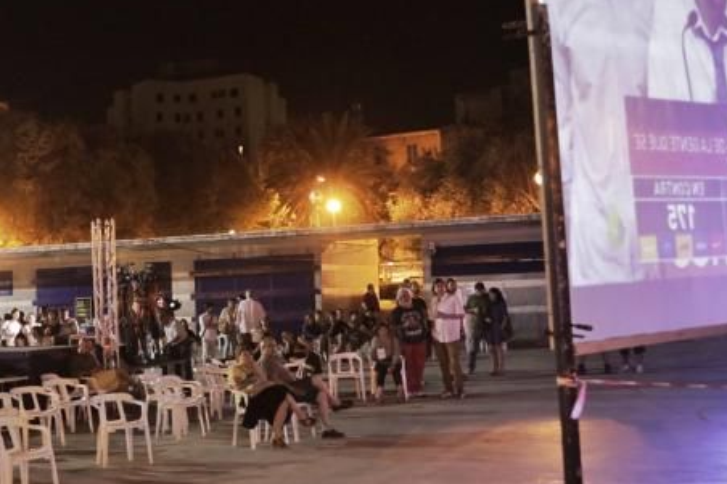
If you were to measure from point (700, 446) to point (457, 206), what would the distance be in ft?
114

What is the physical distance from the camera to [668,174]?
18.4 ft

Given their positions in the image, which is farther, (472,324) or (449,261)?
(449,261)

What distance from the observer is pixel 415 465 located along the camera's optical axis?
9.77 meters

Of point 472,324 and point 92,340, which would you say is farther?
point 472,324

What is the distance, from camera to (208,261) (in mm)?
29388

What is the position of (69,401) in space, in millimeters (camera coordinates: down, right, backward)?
(1865, -3423, -12339)

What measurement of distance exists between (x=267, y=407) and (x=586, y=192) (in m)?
6.70

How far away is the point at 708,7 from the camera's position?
595 centimetres

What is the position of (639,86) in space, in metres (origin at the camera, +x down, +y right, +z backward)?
(-0.76, 1.33, -5.52)

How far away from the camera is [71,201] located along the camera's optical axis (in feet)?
148

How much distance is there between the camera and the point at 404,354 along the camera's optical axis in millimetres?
15893

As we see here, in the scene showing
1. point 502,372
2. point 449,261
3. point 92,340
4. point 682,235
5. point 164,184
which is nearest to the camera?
point 682,235

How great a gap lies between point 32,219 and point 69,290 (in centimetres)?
1487

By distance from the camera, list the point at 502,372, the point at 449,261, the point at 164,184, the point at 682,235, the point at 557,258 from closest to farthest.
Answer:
the point at 557,258 → the point at 682,235 → the point at 502,372 → the point at 449,261 → the point at 164,184

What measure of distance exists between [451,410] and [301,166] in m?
37.5

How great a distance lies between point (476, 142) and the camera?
45.1 metres

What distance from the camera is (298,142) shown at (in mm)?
51308

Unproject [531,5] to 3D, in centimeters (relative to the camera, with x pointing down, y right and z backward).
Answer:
(-105, 73, -491)

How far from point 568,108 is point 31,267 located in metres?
27.8

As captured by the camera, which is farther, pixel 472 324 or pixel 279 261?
pixel 279 261

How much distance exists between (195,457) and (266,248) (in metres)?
18.1

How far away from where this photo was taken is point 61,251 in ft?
97.9
